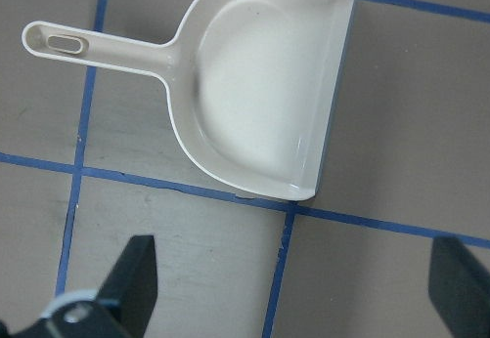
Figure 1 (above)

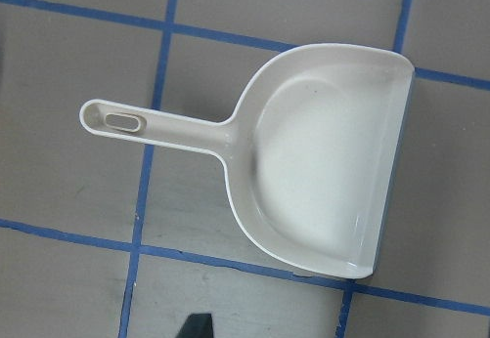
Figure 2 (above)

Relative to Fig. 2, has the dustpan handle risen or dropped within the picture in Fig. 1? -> Risen.
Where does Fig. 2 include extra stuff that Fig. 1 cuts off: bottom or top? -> Top.
